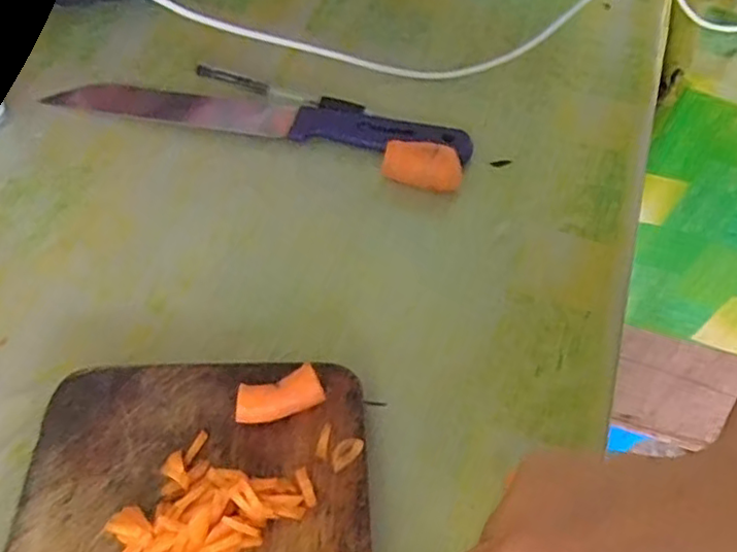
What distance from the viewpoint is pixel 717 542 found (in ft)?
0.602

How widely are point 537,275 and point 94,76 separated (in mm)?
324

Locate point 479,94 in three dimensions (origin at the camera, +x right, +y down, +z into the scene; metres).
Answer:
(0.076, -0.123, 0.442)

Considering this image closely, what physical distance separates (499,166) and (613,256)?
91 mm

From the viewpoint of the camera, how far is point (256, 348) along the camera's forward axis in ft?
1.030

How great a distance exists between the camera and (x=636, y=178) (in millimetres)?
393

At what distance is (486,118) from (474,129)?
0.56 inches

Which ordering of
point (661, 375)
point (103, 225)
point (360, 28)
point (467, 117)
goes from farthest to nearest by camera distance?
point (661, 375) → point (360, 28) → point (467, 117) → point (103, 225)

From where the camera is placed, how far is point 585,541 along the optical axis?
0.599ft

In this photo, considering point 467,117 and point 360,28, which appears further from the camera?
point 360,28

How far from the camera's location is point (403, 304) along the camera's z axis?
0.336 m

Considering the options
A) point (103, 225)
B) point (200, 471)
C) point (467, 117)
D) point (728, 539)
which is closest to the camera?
point (728, 539)

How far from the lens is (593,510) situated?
19.0cm

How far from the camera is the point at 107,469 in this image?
0.862 ft

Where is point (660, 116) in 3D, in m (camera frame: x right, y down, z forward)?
(0.237, -0.129, 0.529)

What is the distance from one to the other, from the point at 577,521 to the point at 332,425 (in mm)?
116

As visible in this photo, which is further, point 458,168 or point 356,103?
point 356,103

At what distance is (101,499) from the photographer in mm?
255

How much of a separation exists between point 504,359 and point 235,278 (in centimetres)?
14.4

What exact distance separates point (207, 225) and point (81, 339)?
0.092 metres

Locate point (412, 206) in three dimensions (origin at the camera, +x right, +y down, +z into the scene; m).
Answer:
(0.026, -0.040, 0.377)

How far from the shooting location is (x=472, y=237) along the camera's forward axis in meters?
0.367
